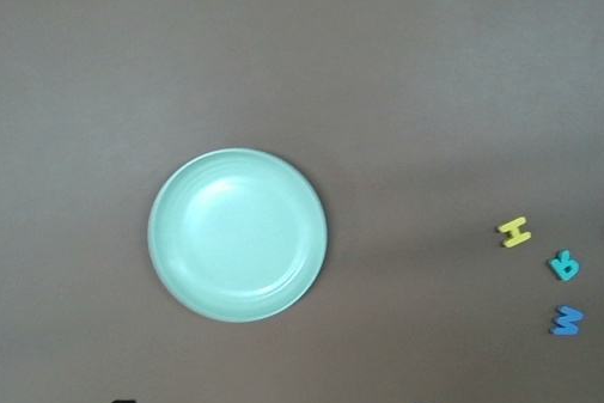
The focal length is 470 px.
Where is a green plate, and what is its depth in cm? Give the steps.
Position in the image: (238, 233)
Edges: (175, 172), (300, 297)
Span in pixels = √((300 - 175)² + (297 - 172)²) = 177 px
Actual span ≈ 20.0 cm
Depth = focal length × actual span / span in pixels = 470 × 20.0 / 177 = 53.1 cm
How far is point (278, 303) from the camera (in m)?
0.549
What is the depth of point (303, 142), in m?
0.533
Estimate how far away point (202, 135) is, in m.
0.525
